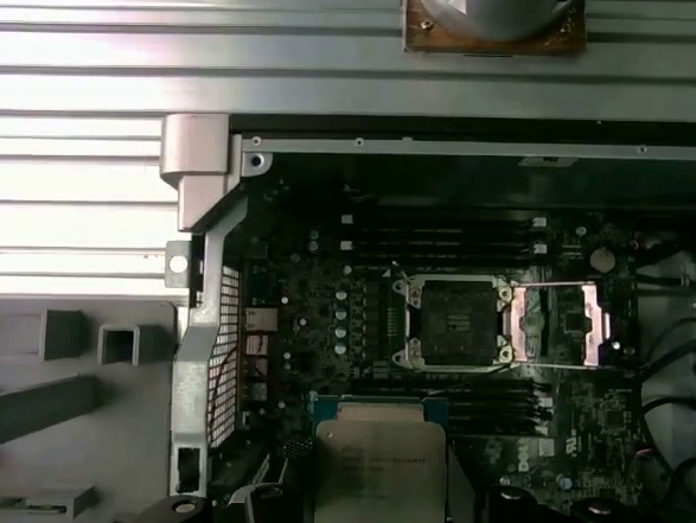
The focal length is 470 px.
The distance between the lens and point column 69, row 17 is 42.1 cm.
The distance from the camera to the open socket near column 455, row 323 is 36.4 cm.
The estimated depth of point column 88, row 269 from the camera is 39.4 cm.
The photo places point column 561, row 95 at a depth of 41.0 cm.
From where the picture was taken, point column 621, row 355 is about 36.3 cm away.
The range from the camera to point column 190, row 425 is 21.2 cm.
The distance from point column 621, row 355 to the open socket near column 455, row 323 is 13.4 cm.
